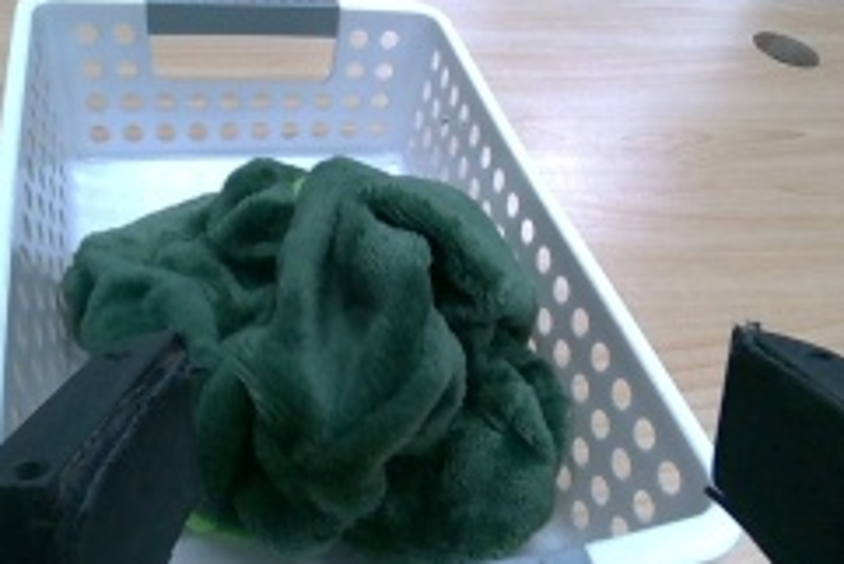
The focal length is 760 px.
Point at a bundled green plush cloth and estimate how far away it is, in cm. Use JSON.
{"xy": [334, 278], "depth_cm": 19.9}
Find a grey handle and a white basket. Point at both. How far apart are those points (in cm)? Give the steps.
Grey handle: pixel (183, 12), depth ~ 30.4 cm
White basket: pixel (127, 138), depth ~ 33.4 cm
Offset across the image ~ 5.4 cm
Depth offset = 33.4 - 30.4 = 3.0 cm
Distance = sqrt(offset across the image**2 + depth offset**2) = sqrt(5.4**2 + 3.0**2) = 6.2 cm
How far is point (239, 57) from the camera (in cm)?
41.9
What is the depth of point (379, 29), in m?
0.328
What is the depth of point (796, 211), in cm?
40.8
